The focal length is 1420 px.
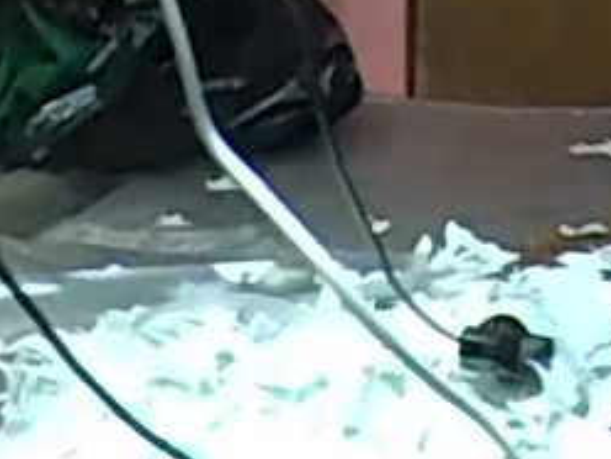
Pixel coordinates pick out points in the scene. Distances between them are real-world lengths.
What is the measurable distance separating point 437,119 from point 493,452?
0.76 meters

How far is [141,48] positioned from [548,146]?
39.3 centimetres

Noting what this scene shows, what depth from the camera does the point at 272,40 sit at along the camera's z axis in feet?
4.37

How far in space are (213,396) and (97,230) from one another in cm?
46.4

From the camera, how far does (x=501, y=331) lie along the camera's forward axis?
710 millimetres

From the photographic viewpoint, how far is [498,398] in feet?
2.36

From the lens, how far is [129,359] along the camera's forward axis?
79.3cm

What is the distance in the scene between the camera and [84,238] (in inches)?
45.95

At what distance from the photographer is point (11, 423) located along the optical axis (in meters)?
0.82

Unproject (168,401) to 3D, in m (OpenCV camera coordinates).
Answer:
(-0.072, 0.090, 0.746)

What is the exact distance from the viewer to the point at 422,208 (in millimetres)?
1219

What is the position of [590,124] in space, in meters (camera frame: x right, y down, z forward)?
(0.270, -0.099, 1.351)

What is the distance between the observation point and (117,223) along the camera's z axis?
1203mm

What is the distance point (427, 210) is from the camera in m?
1.22

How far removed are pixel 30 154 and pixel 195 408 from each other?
0.63 metres

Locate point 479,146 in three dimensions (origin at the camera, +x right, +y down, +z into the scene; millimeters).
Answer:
(163, -78, 1339)
